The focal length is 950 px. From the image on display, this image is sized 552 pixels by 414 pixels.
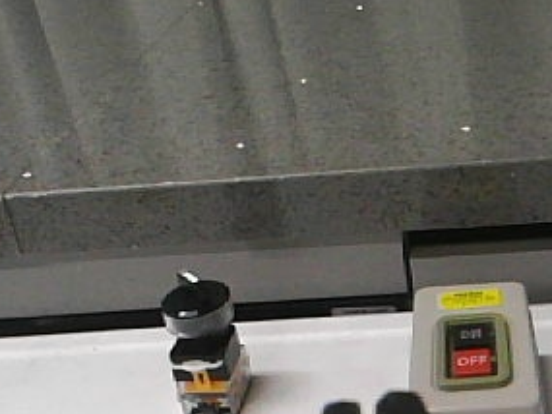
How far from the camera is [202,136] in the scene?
60.1 cm

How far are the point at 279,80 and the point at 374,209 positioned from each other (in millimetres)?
192

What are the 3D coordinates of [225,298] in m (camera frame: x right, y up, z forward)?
(-0.025, -0.046, 0.477)

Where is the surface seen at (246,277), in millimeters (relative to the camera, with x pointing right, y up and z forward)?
(-17, -42, 568)

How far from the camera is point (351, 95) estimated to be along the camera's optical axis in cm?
62.9

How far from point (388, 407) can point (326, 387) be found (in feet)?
1.32

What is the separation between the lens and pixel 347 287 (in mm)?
563

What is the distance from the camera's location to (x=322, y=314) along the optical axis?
0.57 meters

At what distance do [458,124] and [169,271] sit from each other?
0.19 m

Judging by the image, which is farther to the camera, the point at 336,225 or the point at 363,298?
the point at 363,298

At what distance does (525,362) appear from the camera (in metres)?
0.41

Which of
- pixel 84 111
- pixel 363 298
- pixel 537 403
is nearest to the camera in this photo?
pixel 537 403

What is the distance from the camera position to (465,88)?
0.61m

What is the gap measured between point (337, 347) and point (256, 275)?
6.8 centimetres

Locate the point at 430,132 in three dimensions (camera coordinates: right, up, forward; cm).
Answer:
(9.0, 4.4, 55.1)

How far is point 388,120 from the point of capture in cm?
57.8

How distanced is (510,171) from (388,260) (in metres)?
0.09

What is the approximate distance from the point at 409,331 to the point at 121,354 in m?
0.17

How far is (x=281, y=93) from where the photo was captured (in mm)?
654

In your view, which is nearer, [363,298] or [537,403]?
[537,403]

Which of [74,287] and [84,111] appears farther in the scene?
[84,111]

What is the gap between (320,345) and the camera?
0.54 meters

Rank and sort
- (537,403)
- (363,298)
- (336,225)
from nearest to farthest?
(537,403)
(336,225)
(363,298)
